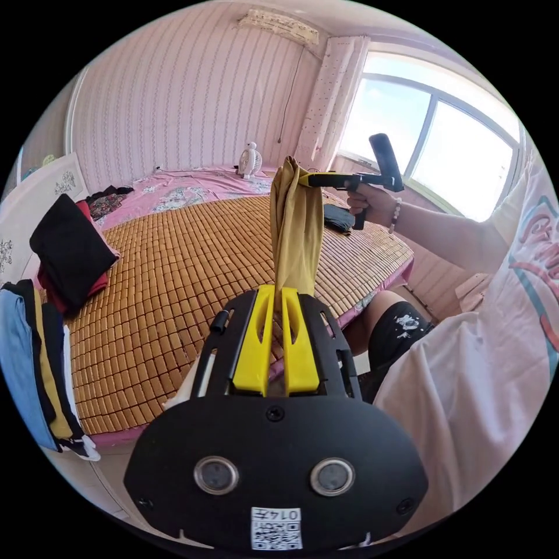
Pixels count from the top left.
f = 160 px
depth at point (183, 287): 36.0 cm
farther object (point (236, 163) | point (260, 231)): point (236, 163)
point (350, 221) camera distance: 78.3 cm
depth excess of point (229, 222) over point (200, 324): 28.6 cm
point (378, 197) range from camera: 26.8 cm
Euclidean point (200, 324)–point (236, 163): 183.5 cm
